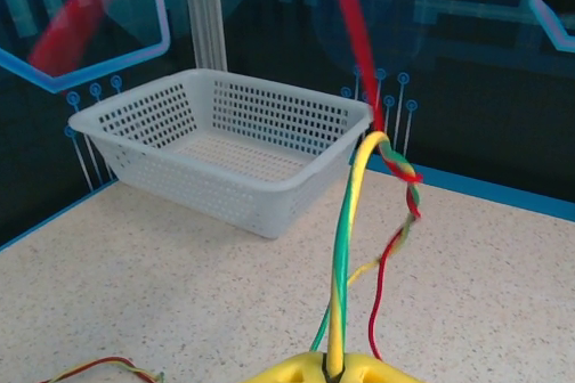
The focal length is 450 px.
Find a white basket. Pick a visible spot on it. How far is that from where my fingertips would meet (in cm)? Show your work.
Where the fingertips would meet: pixel (333, 380), depth ≈ 9.3 cm
White basket: pixel (237, 148), depth ≈ 72.7 cm
Ahead = object depth - fingertip depth = 72.7 - 9.3 = 63.4 cm
Right of the fingertips ≈ -14.8 cm
Down from the fingertips ≈ -14.6 cm
Straight-line distance = sqrt(ahead^2 + right^2 + down^2) = sqrt(63.4^2 + (-14.8)^2 + (-14.6)^2) = 66.7 cm
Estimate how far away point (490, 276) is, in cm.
50.2
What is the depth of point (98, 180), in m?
0.66
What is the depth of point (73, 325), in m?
0.43
